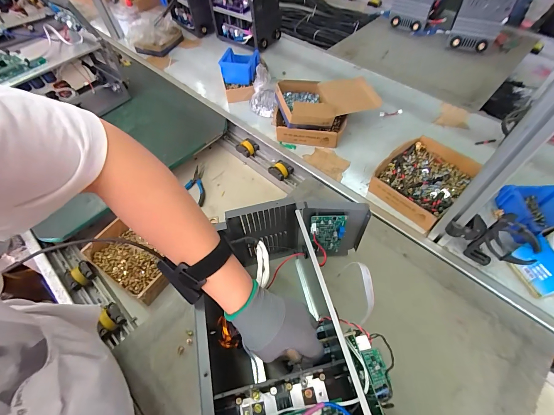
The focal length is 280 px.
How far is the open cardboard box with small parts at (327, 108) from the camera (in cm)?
84.0
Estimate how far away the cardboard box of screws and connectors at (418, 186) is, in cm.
70.6
